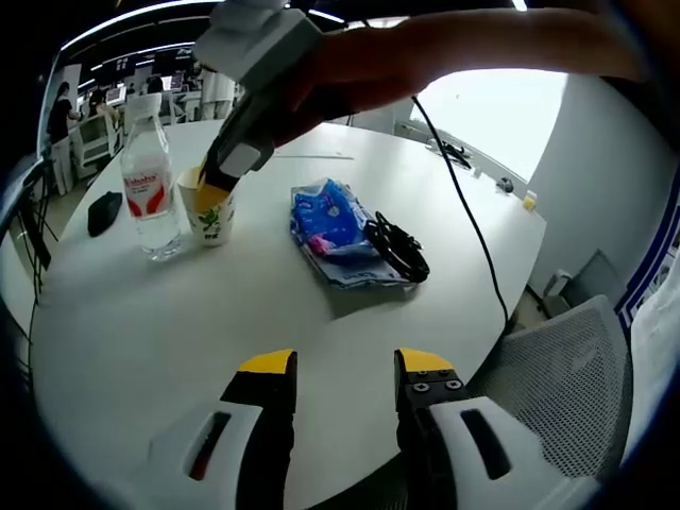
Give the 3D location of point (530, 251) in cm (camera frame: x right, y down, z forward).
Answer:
(58.7, -0.5, 53.2)

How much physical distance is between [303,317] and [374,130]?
6.279ft

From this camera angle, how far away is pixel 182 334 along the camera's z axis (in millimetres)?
147

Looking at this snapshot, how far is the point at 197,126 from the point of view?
64.2cm

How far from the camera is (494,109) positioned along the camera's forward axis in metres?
1.717

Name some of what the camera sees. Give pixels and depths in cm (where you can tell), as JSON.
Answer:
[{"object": "round white table", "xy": [159, 319], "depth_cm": 14.6}, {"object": "grey mesh chair", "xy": [563, 383]}, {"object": "big bright window", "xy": [491, 106]}]

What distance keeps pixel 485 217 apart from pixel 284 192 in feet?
1.922

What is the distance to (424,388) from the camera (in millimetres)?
71

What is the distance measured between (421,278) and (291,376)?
0.655ft

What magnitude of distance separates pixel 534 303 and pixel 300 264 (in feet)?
7.740

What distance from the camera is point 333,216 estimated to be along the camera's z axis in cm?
29.8

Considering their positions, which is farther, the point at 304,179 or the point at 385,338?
the point at 304,179

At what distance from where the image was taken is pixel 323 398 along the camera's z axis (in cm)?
14.7

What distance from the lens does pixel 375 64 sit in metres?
0.100

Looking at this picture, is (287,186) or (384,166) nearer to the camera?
(287,186)

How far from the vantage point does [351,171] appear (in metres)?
0.532

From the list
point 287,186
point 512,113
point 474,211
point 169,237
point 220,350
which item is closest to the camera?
point 220,350

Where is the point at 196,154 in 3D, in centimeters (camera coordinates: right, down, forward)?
(-37.2, -24.4, 42.5)
